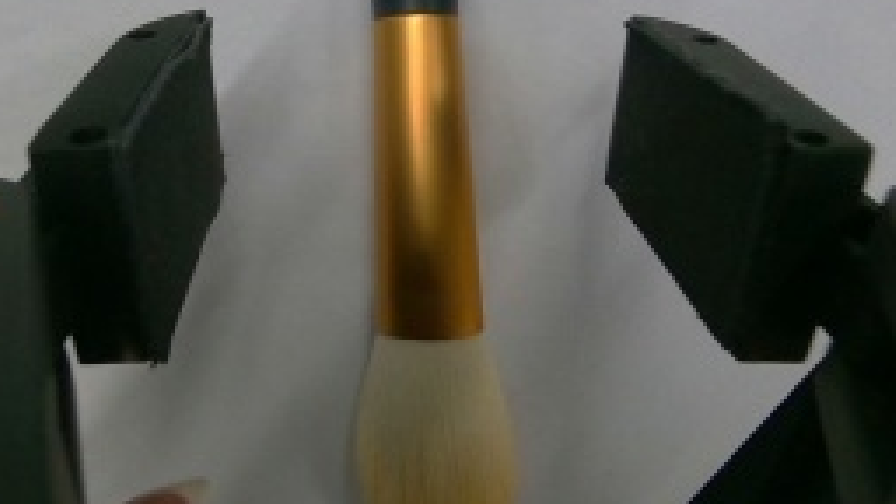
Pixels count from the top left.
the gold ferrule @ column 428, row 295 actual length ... 4.8 centimetres
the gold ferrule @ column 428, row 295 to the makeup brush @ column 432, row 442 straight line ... 2.2 centimetres
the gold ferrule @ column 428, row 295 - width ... 1.4 centimetres
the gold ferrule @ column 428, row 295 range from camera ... 11.4 centimetres
